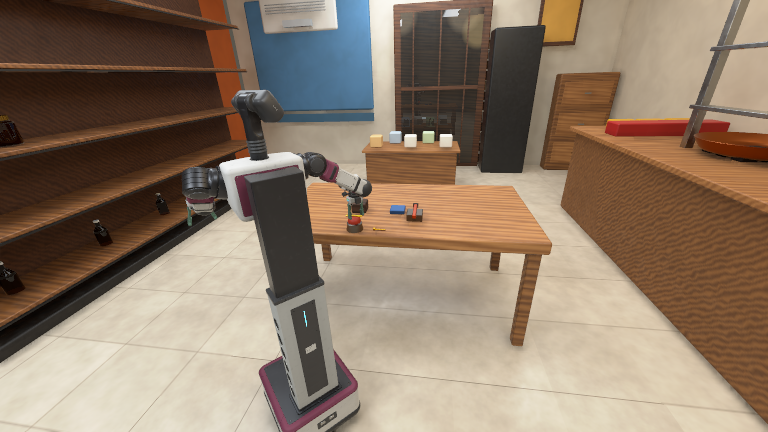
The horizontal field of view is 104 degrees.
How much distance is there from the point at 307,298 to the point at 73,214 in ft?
7.942

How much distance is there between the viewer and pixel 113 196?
2.650m

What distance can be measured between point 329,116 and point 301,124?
26.20 inches

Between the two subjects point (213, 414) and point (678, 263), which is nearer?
point (213, 414)

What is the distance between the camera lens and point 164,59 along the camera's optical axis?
3674mm

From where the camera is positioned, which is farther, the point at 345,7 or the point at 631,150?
the point at 345,7

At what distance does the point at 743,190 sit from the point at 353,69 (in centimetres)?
513.4

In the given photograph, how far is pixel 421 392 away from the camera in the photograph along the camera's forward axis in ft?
5.604

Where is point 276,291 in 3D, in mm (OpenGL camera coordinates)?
(-398, -280, -1128)

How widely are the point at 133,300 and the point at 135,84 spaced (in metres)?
2.371

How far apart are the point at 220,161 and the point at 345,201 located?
3.393 m

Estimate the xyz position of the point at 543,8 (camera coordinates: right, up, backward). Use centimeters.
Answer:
(242.5, 315.5, -463.2)

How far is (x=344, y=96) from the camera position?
18.424ft

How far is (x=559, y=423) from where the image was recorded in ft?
5.033

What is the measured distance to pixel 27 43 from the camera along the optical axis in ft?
7.995

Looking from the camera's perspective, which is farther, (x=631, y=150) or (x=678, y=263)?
(x=631, y=150)

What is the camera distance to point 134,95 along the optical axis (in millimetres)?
3321

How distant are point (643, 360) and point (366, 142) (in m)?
5.145

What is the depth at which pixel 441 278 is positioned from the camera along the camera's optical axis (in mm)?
2651

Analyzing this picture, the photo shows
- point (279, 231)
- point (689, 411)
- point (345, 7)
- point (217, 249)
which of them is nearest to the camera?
point (279, 231)

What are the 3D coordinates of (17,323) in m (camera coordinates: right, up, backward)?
(-2.619, -0.768, -2.177)

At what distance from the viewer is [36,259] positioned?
2537 mm

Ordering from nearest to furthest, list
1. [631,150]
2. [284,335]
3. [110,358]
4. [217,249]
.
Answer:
[284,335]
[110,358]
[631,150]
[217,249]
